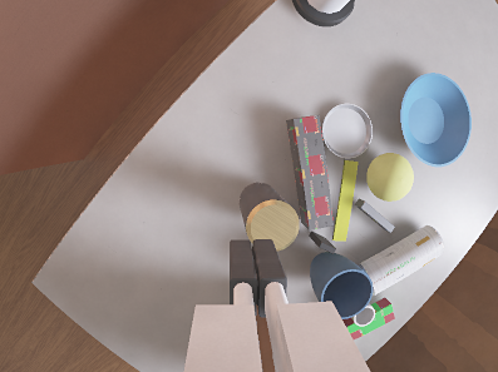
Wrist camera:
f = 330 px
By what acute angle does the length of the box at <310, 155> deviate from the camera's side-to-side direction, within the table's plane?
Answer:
About 81 degrees.
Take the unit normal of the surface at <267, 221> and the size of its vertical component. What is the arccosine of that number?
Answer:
About 0 degrees.
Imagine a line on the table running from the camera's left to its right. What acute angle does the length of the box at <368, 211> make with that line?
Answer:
About 37 degrees.
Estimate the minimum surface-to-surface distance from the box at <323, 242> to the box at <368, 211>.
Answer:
About 64 mm.
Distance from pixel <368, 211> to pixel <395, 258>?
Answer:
About 81 mm.
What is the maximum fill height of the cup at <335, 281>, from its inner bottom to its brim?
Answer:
About 96 mm.
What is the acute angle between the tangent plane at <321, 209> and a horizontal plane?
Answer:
About 0 degrees.
